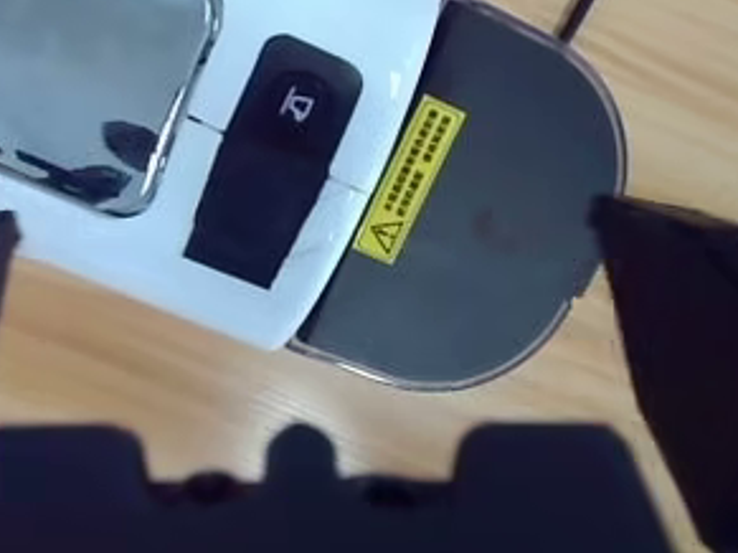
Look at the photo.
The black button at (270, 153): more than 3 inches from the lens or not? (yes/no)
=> yes
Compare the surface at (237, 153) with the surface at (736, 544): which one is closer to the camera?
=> the surface at (736, 544)
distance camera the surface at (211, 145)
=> 5.5 inches
